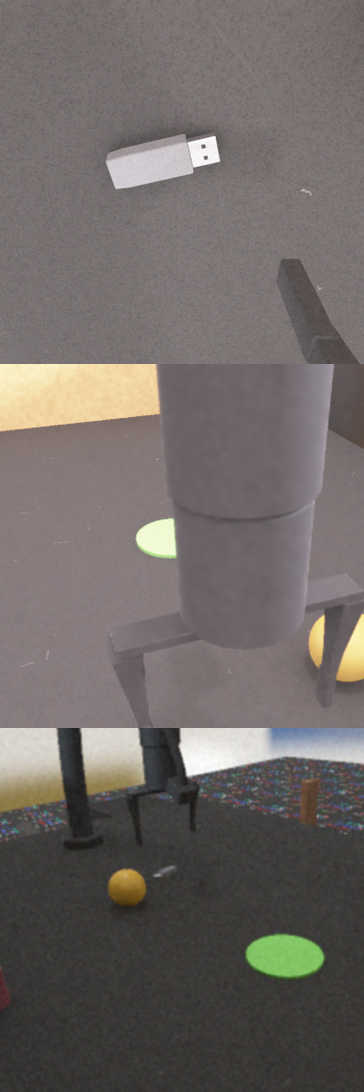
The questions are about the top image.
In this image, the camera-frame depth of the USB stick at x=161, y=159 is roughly 14.6 centimetres.
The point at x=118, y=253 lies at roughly 18.1 centimetres from the camera.
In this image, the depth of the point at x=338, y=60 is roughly 14.1 centimetres.
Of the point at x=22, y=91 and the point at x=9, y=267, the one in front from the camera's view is the point at x=22, y=91.
